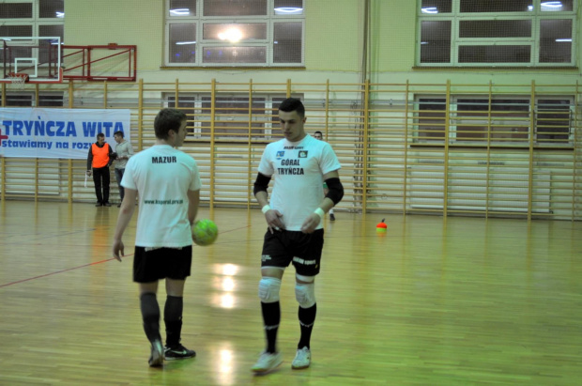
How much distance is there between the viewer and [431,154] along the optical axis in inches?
590

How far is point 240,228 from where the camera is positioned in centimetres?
1134

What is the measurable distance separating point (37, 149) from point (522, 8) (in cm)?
1187

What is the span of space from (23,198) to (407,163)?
9722 millimetres

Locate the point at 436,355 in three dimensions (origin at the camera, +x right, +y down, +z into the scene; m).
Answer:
(0.90, 1.00, 4.01)

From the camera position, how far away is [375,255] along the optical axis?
8.41 meters

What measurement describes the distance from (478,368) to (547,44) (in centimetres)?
1265

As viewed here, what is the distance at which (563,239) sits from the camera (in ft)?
35.6

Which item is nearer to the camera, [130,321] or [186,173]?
[186,173]

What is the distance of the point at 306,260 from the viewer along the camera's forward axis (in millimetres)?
3781

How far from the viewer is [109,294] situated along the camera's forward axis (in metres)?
5.72

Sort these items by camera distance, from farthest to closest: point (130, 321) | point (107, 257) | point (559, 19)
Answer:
point (559, 19), point (107, 257), point (130, 321)

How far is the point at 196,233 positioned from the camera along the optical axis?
3988mm

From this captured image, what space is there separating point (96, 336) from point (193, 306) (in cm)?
109

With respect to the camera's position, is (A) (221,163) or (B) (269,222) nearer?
(B) (269,222)

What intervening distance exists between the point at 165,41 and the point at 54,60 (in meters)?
2.77

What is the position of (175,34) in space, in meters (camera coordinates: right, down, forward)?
(-2.84, -3.89, 16.03)

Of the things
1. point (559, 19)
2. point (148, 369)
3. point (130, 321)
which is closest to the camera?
point (148, 369)

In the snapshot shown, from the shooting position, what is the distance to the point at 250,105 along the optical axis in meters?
15.1

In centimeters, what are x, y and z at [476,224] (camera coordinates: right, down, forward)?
(370, 64, 1306)

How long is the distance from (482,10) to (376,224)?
5977mm

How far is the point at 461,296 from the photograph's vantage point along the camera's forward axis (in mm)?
5895

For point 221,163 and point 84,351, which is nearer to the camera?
point 84,351
